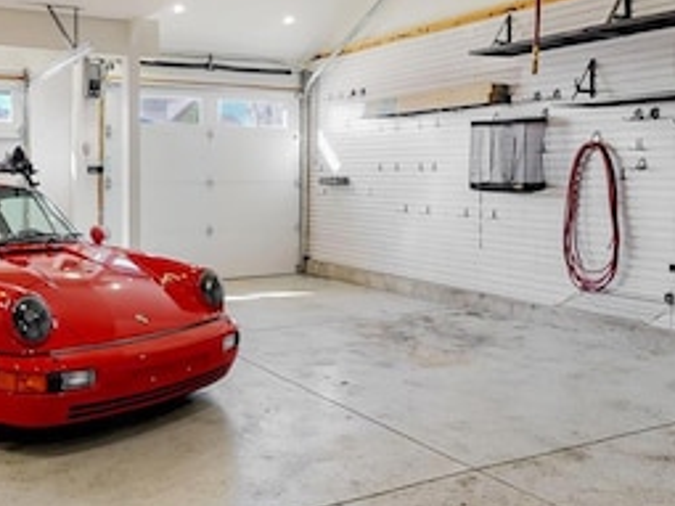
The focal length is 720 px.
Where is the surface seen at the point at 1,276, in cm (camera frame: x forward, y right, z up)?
(321, -158, -12)

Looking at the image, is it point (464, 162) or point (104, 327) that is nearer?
point (104, 327)

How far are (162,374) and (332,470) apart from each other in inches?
33.2

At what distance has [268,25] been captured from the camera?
8247mm

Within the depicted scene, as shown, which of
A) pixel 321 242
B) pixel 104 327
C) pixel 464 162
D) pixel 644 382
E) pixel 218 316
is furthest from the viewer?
pixel 321 242

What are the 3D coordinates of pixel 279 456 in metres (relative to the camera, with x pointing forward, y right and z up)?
(3.27, -0.28, -0.88)

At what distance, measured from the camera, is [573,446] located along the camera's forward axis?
12.1ft

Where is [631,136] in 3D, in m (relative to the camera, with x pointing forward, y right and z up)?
(5.98, 2.21, 0.93)

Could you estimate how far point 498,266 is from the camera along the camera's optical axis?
23.3ft

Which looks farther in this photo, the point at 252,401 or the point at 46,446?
the point at 252,401

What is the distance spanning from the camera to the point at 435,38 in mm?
7453

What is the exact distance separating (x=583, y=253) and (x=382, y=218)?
2.48 metres

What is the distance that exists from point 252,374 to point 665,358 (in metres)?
2.96

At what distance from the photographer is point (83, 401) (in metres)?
3.02

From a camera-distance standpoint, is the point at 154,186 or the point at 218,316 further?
the point at 154,186

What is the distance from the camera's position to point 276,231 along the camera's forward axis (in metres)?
9.38

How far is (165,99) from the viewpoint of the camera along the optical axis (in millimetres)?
8418

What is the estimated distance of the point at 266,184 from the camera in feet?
30.3

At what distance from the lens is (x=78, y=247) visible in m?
3.98

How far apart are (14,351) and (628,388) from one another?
11.7 ft

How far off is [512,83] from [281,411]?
13.9 feet

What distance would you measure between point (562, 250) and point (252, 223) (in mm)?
3965

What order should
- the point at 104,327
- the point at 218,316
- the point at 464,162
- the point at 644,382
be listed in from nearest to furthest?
the point at 104,327 < the point at 218,316 < the point at 644,382 < the point at 464,162
